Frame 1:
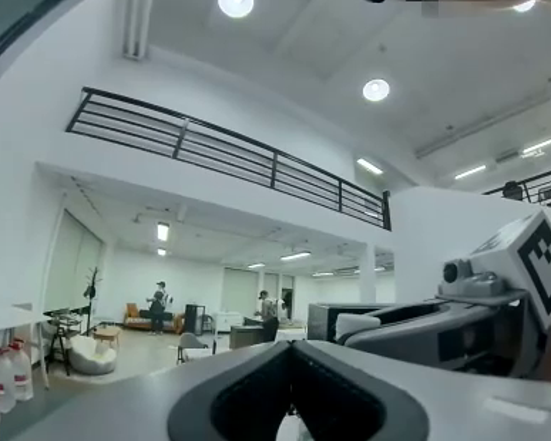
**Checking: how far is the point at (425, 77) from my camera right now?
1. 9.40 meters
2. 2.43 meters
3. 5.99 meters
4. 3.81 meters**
4

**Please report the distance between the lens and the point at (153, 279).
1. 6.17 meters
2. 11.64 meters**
1

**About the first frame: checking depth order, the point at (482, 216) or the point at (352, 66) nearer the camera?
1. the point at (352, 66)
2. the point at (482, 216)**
2

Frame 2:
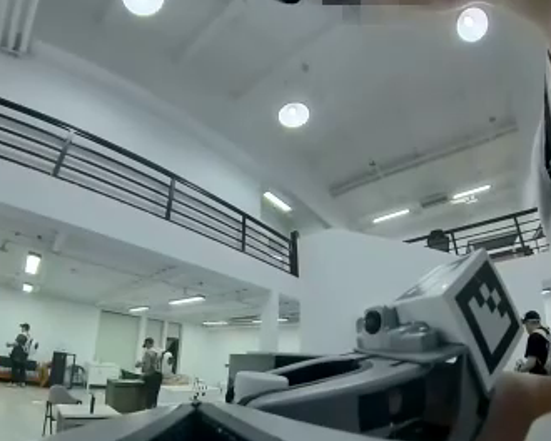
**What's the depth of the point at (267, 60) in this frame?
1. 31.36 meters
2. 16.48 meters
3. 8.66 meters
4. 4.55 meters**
4

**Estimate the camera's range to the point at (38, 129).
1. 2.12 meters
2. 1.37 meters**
1

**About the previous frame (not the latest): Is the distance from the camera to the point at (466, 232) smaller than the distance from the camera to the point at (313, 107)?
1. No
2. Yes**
2

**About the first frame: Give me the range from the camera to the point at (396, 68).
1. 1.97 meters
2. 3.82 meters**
2

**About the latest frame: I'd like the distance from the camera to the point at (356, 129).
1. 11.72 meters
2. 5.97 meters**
2

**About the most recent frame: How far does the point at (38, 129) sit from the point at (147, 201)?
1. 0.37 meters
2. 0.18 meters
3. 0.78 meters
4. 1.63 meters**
4

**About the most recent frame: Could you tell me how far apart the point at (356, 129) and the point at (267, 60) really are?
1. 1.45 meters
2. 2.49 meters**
2

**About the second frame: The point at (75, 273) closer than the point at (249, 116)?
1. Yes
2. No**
1

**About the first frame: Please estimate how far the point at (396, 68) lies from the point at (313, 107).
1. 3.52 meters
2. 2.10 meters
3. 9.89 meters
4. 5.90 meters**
2

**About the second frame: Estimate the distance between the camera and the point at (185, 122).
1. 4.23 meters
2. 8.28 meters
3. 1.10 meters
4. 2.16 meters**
1

